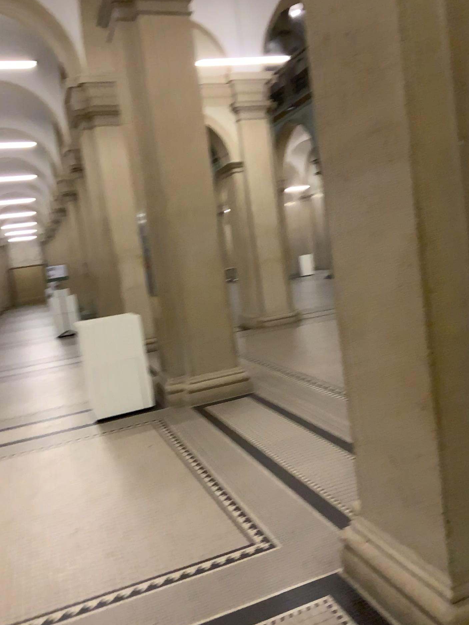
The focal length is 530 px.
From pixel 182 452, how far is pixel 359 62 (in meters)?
3.17

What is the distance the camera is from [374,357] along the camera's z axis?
2024 millimetres

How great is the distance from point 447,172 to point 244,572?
197 centimetres

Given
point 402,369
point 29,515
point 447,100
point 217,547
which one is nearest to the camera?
point 447,100

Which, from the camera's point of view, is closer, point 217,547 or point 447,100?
point 447,100

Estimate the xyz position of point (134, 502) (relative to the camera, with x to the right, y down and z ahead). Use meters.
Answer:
(-0.64, 1.22, 3.42)

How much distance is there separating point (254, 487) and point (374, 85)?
2.50 meters

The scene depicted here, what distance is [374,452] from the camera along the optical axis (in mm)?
2139

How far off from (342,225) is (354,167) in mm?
240

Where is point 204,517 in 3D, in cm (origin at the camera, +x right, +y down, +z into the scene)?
(-17, 120, 310)

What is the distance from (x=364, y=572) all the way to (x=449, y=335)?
1.14 m

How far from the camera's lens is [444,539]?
1850 millimetres

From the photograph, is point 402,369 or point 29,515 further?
point 29,515

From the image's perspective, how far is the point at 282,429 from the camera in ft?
14.4

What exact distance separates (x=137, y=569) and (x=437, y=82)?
2523 millimetres

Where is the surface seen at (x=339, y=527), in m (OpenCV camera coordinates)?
(0.56, 1.14, 2.82)

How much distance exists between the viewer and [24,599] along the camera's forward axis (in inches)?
99.9

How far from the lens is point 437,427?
1.81 m

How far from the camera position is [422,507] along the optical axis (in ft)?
6.30

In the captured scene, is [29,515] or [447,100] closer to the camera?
[447,100]

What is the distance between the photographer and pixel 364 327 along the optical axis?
2.06m

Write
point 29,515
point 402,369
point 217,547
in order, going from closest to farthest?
point 402,369 → point 217,547 → point 29,515

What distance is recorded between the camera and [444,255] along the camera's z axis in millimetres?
1748
